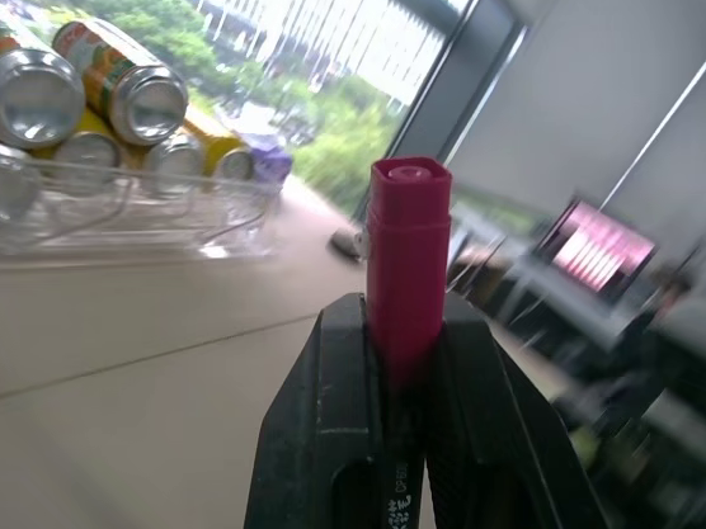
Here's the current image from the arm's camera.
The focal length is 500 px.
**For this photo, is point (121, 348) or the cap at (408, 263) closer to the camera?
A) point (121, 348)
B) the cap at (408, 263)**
B)

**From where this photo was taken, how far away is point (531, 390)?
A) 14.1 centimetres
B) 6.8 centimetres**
B)

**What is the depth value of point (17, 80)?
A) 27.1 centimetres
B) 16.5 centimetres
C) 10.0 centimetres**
A)

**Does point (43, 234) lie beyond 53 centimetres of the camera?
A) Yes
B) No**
B)

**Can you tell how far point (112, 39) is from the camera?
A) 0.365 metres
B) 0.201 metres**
A)

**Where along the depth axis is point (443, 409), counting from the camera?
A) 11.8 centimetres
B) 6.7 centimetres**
B)

